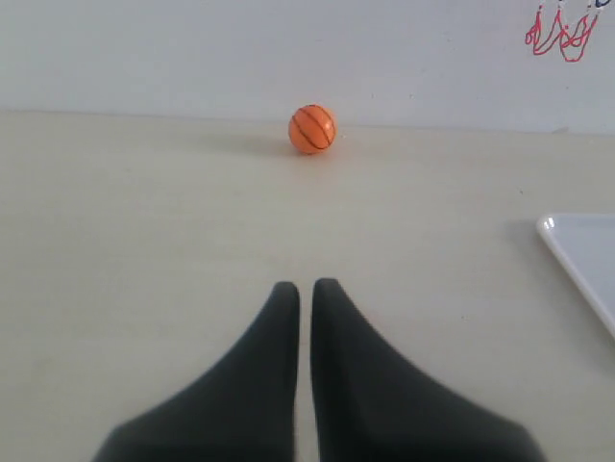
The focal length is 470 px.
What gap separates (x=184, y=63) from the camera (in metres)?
0.649

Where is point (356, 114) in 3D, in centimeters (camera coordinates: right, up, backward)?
(7.5, 13.9, -68.8)

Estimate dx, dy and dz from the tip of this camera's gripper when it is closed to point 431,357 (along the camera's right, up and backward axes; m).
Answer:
(0.089, -0.074, -0.223)

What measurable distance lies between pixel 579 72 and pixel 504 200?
0.837 ft

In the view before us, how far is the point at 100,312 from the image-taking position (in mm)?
370

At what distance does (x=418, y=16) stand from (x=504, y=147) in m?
0.211

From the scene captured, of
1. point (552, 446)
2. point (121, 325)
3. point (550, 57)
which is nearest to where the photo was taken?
point (552, 446)

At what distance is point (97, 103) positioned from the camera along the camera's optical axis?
0.689 m

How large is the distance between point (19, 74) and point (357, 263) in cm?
56.0

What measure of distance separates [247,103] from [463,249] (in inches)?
15.02

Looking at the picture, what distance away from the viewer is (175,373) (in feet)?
1.069

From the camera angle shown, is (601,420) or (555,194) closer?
(601,420)

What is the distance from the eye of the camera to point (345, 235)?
0.463 metres

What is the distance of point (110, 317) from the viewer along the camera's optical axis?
14.43 inches

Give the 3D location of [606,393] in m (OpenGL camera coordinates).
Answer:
(0.203, -0.124, -0.322)

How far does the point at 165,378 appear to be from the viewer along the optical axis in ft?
1.061

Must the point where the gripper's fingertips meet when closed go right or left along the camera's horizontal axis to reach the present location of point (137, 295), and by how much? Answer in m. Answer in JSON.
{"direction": "left", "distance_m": 0.138}

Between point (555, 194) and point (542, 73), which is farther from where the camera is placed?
point (542, 73)

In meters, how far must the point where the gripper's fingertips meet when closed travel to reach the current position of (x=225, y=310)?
0.269

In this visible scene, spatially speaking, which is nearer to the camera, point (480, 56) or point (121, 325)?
point (121, 325)

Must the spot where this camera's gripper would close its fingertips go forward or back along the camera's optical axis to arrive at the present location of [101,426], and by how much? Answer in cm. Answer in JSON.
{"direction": "forward", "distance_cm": 17.4}

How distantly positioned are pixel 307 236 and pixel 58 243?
9.05 inches

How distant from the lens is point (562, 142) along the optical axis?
0.672 metres

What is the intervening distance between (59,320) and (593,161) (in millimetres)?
637

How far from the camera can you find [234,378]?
0.072 meters

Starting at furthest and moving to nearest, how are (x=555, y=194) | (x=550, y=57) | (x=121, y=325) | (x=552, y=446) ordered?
(x=550, y=57)
(x=555, y=194)
(x=121, y=325)
(x=552, y=446)

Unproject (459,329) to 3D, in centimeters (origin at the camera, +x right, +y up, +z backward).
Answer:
(11.9, -9.2, -36.7)
